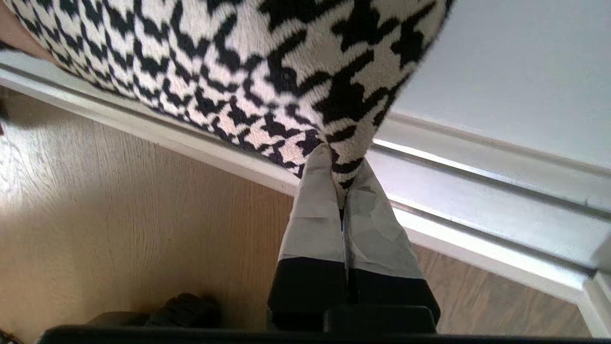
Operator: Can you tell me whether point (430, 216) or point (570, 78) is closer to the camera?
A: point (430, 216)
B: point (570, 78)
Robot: B
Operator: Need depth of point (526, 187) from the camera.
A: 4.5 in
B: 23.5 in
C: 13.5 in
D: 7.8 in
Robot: D
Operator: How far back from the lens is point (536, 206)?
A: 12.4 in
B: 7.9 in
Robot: B
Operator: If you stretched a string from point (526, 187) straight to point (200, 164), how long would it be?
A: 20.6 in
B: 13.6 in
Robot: B
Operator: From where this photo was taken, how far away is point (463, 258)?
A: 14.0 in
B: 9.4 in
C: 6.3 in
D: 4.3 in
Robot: B
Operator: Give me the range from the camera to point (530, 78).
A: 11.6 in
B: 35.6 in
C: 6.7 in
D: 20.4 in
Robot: C
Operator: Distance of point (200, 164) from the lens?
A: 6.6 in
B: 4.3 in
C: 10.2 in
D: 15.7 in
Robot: D
